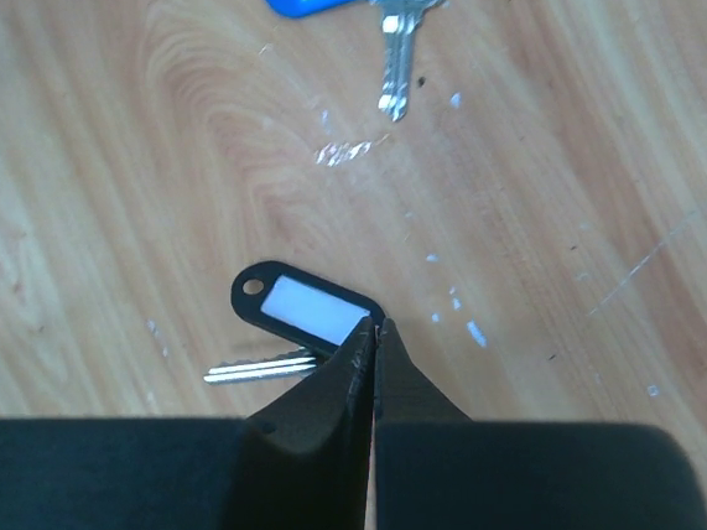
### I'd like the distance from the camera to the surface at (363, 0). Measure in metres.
About 0.160 m

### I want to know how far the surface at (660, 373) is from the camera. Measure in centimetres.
About 14.9 cm

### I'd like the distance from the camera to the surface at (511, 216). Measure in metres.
About 0.155 m

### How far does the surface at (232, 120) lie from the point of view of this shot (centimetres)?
About 17.0 cm

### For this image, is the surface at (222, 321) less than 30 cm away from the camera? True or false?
True

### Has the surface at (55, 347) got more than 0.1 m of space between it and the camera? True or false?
True

